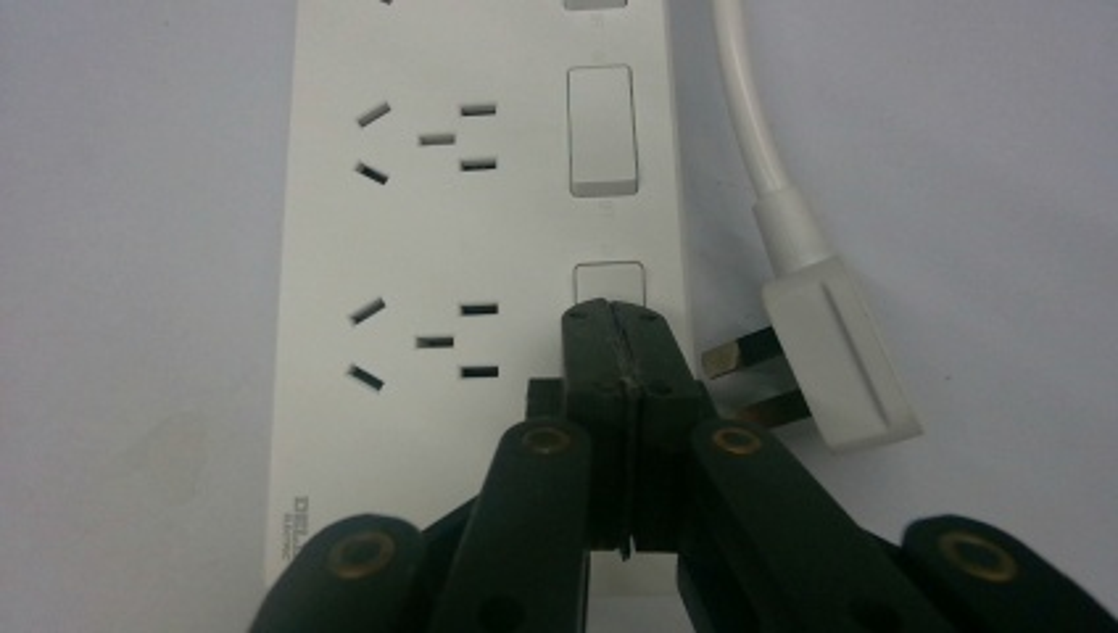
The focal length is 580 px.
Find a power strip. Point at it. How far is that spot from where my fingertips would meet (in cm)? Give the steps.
Where the fingertips would meet: pixel (603, 349), depth ≈ 11.2 cm
Power strip: pixel (483, 164), depth ≈ 12.3 cm
Forward = object depth − fingertip depth = 12.3 − 11.2 = 1.1 cm
Right of the fingertips ≈ -2.5 cm
Down from the fingertips ≈ -3.9 cm
Total distance = √(forward² + right² + down²) = √(1.1² + (-2.5)² + (-3.9)²) = 4.8 cm
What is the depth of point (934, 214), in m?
0.137
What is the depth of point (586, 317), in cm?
9.1
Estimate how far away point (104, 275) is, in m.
0.153
